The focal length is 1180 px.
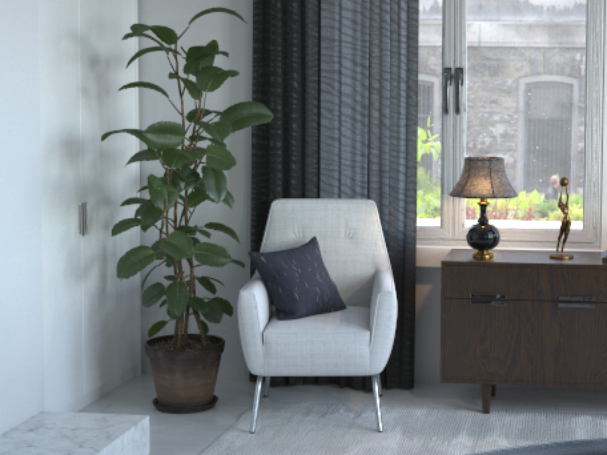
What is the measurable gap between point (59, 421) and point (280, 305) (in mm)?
921

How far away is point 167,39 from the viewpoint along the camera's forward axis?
14.9 feet

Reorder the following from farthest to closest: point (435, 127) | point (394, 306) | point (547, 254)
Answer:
point (435, 127) → point (547, 254) → point (394, 306)

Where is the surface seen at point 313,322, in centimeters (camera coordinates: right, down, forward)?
(4, 36, 448)

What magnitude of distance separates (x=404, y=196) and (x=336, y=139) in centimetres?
38

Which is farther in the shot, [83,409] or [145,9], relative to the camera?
[145,9]

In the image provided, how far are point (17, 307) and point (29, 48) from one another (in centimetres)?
86

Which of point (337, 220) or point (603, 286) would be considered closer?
point (603, 286)

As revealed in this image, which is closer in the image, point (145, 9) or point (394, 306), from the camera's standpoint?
point (394, 306)

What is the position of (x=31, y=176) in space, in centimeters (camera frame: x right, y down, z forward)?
(-91, -18, 411)

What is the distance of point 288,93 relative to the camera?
503 cm

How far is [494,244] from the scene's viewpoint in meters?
4.61

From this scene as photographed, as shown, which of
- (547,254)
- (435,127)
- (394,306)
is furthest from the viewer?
(435,127)

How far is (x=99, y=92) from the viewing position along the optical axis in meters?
4.89

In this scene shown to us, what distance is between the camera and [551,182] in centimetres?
494

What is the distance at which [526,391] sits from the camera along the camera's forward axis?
16.3ft

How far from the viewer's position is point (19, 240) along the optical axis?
4.05 m

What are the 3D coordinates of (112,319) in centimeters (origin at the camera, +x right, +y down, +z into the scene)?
(-79, 38, 510)

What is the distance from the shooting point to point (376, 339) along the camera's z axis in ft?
14.4

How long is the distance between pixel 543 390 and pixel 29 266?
7.19 ft

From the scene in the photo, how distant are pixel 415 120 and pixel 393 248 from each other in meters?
0.55

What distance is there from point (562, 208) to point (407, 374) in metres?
1.01

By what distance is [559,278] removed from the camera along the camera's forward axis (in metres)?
4.46
